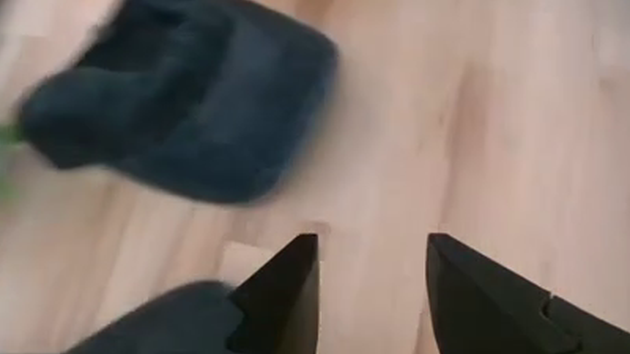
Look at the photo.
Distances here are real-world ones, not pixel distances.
Query: need distance the spot at pixel <466, 329> to the spot at pixel <170, 206>
Result: 30.2 centimetres
Query: Report the depth value at the spot at pixel <466, 329>.
Result: 8.1 centimetres
Query: What is the depth value of the spot at pixel <550, 132>?
Result: 34.9 centimetres
Query: What's the straight distance from the spot at pixel <150, 228> over to the spot at pixel <550, 132>?
Result: 28.4 centimetres
Query: Give the depth of the spot at pixel <293, 18> relative to the camera.
Result: 39.9 centimetres
Query: I'd like the distance from the camera to the spot at pixel <170, 206>.
Result: 35.7 centimetres
